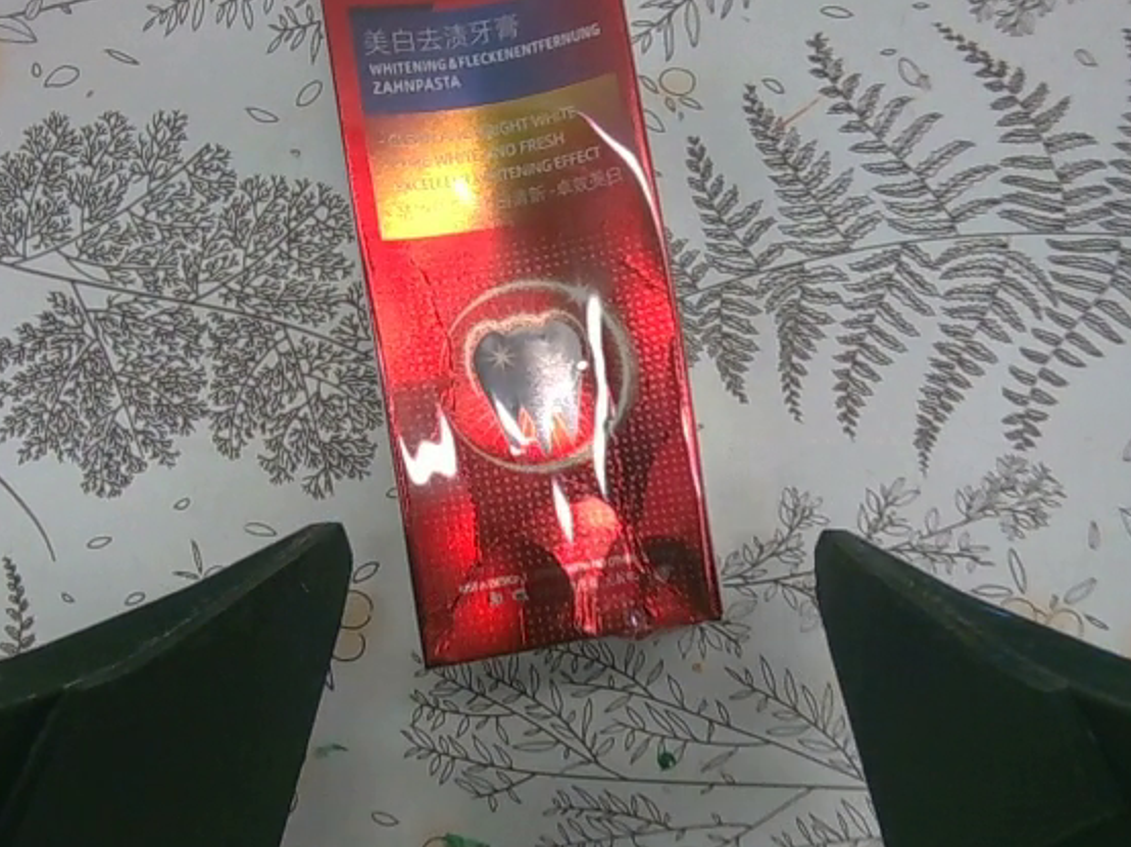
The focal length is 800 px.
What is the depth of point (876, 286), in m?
0.182
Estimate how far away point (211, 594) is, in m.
0.107
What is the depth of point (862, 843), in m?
0.177
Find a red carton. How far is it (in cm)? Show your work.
Position in the image: (490, 113)
Edge pixels: (372, 312), (669, 265)
Span in the image = √((669 - 372)² + (312 - 265)²) = 301 px
Physical span ≈ 5.4 cm
Depth = focal length · physical span / span in the image = 800 · 5.4 / 301 = 14.4 cm
